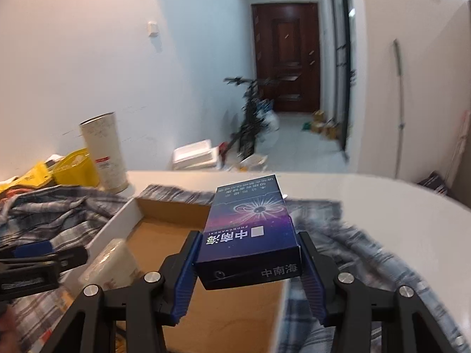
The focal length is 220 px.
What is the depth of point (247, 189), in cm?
15.0
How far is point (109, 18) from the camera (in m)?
0.65
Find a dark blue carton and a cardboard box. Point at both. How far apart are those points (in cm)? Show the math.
Dark blue carton: pixel (250, 244), depth ≈ 9.6 cm
Cardboard box: pixel (232, 329), depth ≈ 17.1 cm
Gap across the image ≈ 11.3 cm
Depth gap = 17.1 − 9.6 = 7.5 cm
Straight-line distance = √(gap across the image² + depth gap²) = √(11.3² + 7.5²) = 13.6 cm
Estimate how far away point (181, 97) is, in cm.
144.2
